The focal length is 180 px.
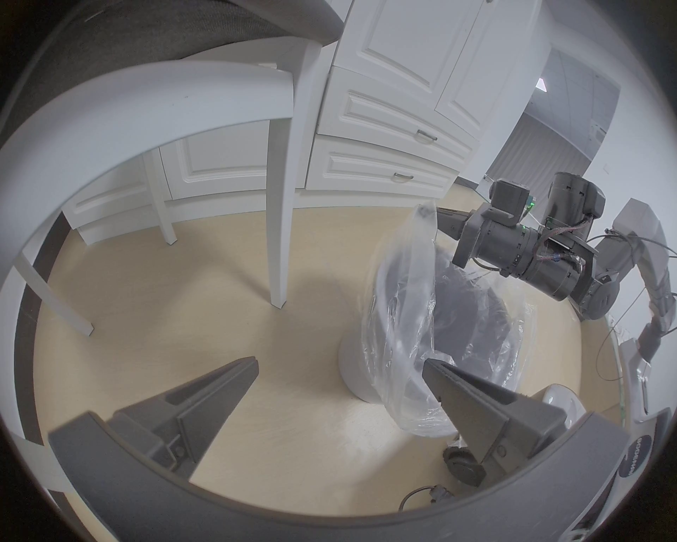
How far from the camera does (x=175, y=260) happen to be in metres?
0.371

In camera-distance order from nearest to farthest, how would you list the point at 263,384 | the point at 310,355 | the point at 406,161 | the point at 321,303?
the point at 263,384 < the point at 310,355 < the point at 321,303 < the point at 406,161

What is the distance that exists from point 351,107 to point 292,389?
2.186ft

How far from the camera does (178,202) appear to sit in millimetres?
397

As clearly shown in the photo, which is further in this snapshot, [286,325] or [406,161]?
[406,161]

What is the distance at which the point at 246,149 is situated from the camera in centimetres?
38.5

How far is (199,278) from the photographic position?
0.366 m

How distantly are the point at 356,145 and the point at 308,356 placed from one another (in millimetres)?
589

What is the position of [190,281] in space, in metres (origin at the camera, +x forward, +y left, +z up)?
(0.354, 0.344, -0.021)

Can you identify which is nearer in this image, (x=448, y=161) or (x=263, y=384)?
(x=263, y=384)

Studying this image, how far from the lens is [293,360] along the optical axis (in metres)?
0.324

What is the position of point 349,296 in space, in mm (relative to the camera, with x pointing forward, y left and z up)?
(452, -28, -60)

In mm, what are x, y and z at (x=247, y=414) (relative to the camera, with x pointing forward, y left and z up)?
(243, 154, -243)

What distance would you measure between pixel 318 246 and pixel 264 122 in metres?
0.363

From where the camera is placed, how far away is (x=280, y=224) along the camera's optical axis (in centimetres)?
21.6

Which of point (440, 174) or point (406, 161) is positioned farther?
point (440, 174)

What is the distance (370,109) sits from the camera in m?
0.399

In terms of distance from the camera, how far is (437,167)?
683mm

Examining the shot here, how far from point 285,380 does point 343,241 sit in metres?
0.419

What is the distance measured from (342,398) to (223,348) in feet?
0.800

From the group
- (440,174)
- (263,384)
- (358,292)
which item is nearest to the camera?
(263,384)

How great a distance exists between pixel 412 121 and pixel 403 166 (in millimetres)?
180

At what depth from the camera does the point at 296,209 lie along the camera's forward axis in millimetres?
621
